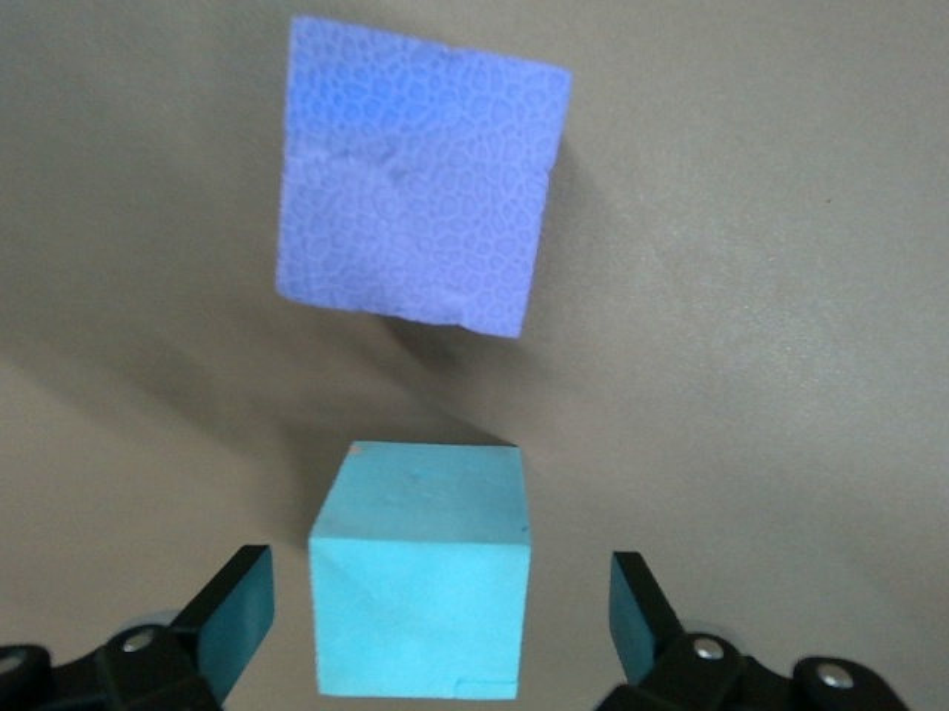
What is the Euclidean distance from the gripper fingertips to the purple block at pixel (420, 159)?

11.4 cm, roughly.

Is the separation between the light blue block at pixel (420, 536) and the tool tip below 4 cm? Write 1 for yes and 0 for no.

1

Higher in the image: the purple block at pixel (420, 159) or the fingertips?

In the image, the purple block at pixel (420, 159) appears higher than the fingertips.

